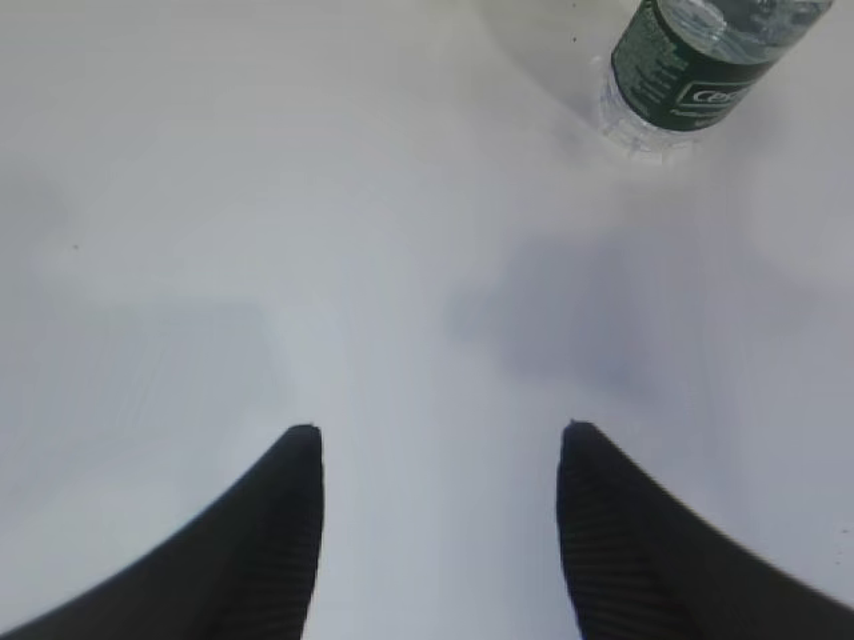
Which side of the image is free of the bottle at (x=689, y=56), left or right?
=> left
Quick one, camera's view: which side of the bottle at (x=689, y=56) is farther from the gripper, left or right?
=> right
